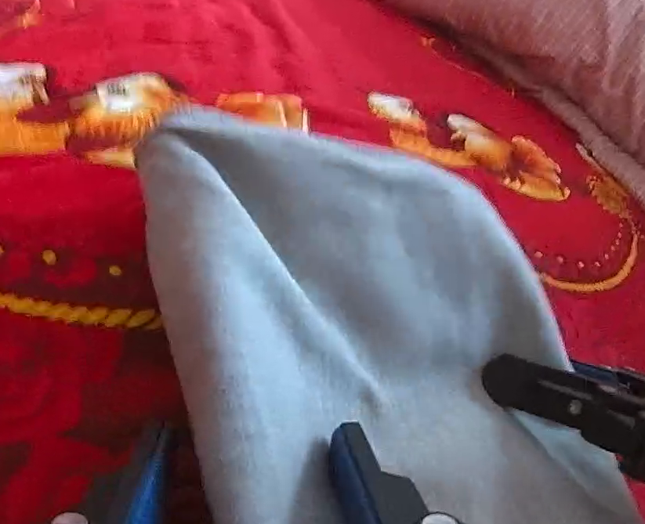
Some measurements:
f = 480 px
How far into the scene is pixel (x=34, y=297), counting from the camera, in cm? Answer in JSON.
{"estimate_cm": 14.8}
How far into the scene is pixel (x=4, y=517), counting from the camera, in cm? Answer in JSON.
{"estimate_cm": 9.5}
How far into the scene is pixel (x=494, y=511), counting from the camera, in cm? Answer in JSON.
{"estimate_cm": 12.8}
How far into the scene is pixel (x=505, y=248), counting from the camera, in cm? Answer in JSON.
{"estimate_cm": 17.9}
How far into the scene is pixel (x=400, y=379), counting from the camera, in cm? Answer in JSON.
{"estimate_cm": 14.3}
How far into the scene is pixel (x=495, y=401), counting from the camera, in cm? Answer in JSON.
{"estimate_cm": 15.7}
